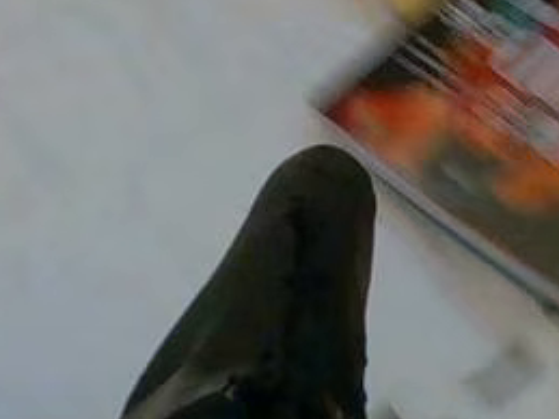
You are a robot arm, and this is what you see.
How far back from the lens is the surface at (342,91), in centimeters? about 30.7 cm
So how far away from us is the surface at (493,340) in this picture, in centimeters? about 26.0 cm
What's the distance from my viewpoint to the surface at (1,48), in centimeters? about 40.4 cm
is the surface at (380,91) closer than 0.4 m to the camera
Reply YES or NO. YES
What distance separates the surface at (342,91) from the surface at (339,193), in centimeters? about 21.5 cm
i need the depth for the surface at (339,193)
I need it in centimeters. about 9.5 cm
